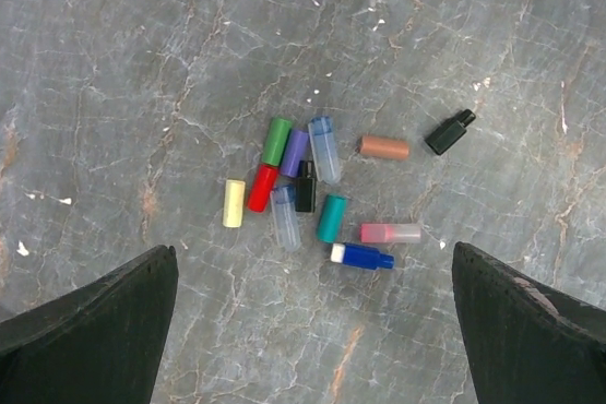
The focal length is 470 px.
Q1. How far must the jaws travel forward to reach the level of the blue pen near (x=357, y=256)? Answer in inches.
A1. 3.3 inches

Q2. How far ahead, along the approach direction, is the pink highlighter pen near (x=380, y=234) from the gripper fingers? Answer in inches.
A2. 3.7 inches

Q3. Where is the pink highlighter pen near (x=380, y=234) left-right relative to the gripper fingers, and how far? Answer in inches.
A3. 1.7 inches right

